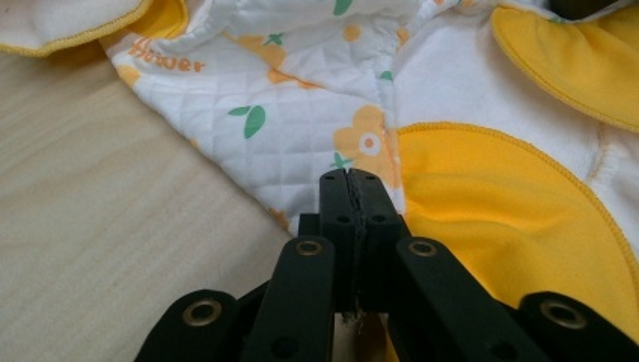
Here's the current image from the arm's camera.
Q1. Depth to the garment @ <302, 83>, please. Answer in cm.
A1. Roughly 12.3 cm.

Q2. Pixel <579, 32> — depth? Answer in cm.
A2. Roughly 15.7 cm.

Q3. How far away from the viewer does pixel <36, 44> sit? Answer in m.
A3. Roughly 0.128 m.

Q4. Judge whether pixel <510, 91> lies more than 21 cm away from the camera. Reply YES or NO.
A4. NO.

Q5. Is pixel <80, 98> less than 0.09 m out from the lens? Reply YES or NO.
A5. NO.

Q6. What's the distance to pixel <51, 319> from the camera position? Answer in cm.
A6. Roughly 9.6 cm.

